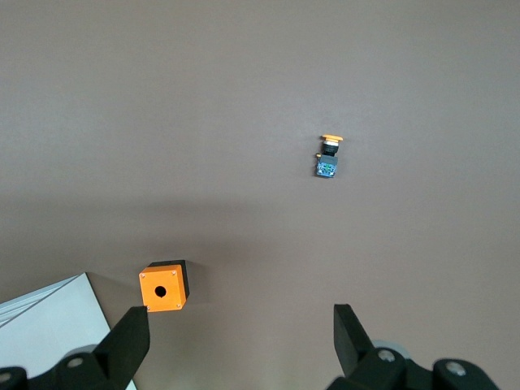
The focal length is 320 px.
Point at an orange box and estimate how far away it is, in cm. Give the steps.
Location: (165, 287)
Endpoints: (160, 265), (167, 310)
Size in the image = sqrt((167 - 160)^2 + (310 - 265)^2) = 46 px
Actual size ≈ 8.5 cm
Distance from the camera = focal length * actual size / size in the image = 320 * 8.5 / 46 = 59.1 cm
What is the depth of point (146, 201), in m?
0.63
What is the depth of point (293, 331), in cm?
65.4
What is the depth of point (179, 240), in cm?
63.5
